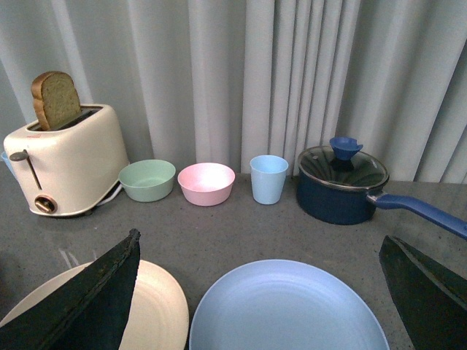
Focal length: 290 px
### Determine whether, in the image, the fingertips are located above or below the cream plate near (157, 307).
The fingertips appear above the cream plate near (157, 307) in the image.

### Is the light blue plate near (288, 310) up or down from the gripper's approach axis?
It's down.

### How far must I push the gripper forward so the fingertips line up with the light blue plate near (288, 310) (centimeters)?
Roughly 16.6 centimeters.

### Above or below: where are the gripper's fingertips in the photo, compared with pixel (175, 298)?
The gripper's fingertips appear above pixel (175, 298) in the photo.

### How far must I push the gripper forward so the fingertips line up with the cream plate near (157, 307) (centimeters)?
Roughly 16.5 centimeters.

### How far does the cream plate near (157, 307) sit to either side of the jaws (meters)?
Around 0.108 meters left.

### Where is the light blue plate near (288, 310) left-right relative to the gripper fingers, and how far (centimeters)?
Maybe 6.3 centimeters right.

